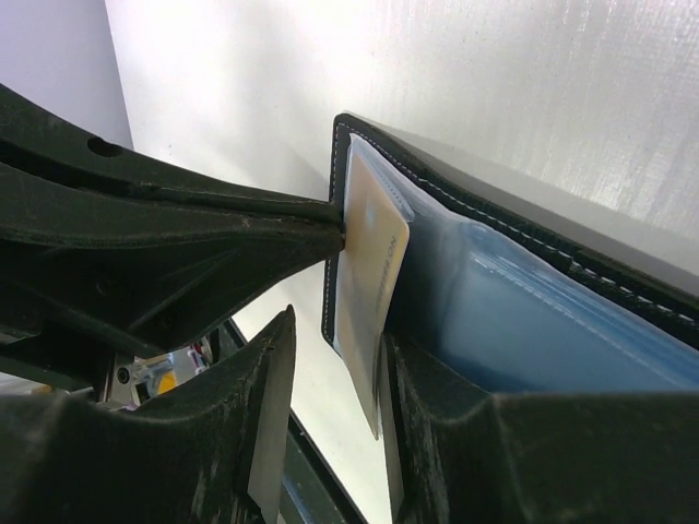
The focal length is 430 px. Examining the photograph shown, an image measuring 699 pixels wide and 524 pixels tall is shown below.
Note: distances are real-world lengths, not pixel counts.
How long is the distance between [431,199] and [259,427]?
0.067 meters

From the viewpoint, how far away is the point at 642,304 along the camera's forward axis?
76 millimetres

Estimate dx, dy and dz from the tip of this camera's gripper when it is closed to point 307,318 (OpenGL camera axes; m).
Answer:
(-0.017, -0.008, -0.073)

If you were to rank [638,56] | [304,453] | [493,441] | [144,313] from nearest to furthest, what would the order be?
[493,441] < [638,56] < [144,313] < [304,453]

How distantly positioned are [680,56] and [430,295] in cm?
6.7

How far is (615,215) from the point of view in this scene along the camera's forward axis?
0.266ft

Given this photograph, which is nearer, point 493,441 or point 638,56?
point 493,441

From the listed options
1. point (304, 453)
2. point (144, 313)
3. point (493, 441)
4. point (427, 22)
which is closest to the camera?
point (493, 441)

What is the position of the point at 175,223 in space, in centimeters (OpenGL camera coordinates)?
(-5.1, 1.2, -12.4)

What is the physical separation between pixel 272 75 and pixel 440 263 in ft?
0.433

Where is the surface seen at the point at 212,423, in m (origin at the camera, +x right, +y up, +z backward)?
(-0.020, -0.023, -0.061)

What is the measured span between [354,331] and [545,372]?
0.075 metres

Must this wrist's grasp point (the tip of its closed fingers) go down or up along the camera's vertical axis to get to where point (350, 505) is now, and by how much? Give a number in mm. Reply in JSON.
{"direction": "down", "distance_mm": 119}

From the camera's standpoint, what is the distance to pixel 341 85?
0.480ft

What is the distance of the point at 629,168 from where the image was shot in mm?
77

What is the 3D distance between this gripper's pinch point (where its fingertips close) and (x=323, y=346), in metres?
0.067

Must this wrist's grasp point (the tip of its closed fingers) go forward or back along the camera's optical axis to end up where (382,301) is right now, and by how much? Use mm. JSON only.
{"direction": "back", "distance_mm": 28}

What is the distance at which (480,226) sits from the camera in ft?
0.312

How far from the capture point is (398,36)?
0.118 m

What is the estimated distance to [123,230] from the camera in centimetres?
11.5

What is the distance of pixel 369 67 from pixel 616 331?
10.1 centimetres

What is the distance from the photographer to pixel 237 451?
0.073 metres

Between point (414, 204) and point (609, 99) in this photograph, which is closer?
point (609, 99)

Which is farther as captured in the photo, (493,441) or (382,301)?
(382,301)

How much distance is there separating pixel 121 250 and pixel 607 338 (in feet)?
0.426

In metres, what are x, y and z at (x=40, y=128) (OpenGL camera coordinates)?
(-0.085, 0.037, -0.116)

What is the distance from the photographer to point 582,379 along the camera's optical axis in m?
0.078
